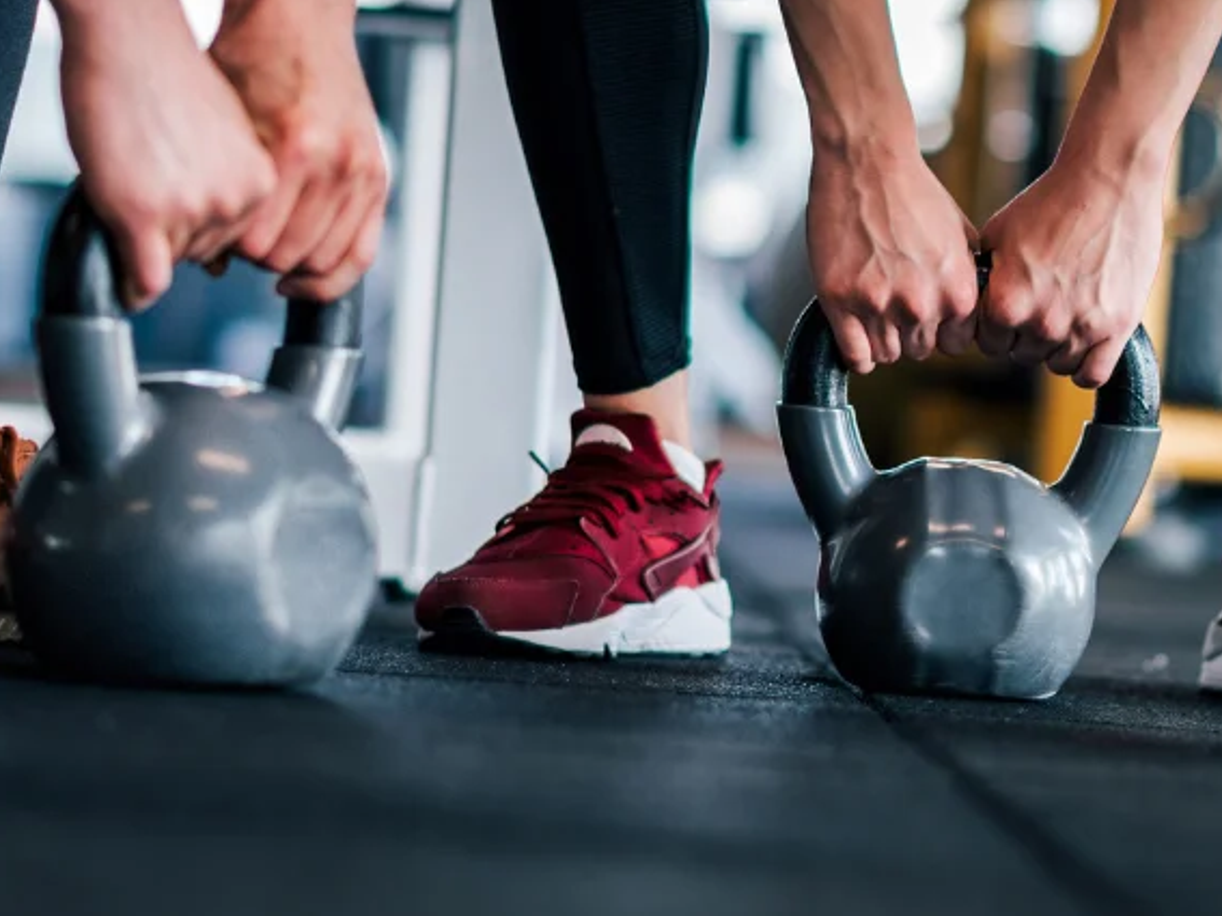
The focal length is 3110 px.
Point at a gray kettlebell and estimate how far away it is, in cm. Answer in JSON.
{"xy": [188, 496], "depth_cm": 159.8}
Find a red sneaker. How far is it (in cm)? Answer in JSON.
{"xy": [598, 554], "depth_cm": 200.0}
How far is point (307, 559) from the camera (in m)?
1.631
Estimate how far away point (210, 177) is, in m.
1.582
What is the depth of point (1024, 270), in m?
1.818
